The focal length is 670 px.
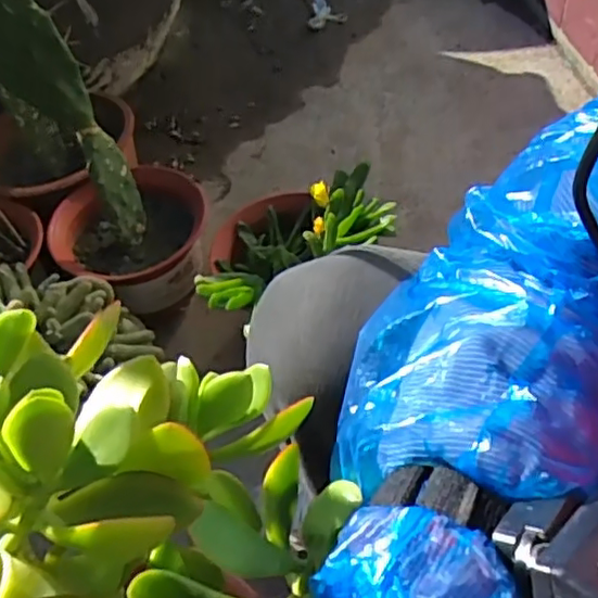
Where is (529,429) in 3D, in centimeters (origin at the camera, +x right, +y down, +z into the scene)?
(8.1, 4.5, 23.2)

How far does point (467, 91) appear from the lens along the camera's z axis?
116.5cm

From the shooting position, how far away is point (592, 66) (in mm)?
1133

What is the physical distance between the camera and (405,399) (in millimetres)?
257

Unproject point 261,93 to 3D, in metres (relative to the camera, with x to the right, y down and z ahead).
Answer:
(-0.068, -0.373, 1.196)

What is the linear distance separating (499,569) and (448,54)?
118.6 cm

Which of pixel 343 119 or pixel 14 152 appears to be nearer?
pixel 14 152

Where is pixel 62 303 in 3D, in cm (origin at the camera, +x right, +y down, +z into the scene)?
(-23.7, 0.3, 68.2)

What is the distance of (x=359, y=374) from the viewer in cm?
29.5

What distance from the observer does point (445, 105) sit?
1.16m

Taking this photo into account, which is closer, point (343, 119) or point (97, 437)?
point (97, 437)

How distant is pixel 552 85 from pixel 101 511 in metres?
1.15

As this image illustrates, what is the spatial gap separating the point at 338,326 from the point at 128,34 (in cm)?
90.3

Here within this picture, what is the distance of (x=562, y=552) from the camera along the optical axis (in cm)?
19.4

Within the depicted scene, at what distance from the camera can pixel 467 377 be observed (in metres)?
0.25

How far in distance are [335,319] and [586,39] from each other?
1.04m

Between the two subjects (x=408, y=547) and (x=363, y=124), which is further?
(x=363, y=124)

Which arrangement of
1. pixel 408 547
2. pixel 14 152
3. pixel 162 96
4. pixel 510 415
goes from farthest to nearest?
pixel 162 96 → pixel 14 152 → pixel 510 415 → pixel 408 547

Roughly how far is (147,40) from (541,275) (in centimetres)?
100.8

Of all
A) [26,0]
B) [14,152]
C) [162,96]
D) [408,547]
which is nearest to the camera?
[408,547]

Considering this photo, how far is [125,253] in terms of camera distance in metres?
0.82

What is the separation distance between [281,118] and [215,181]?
0.604 ft

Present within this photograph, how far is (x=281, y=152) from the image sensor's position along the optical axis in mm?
1093
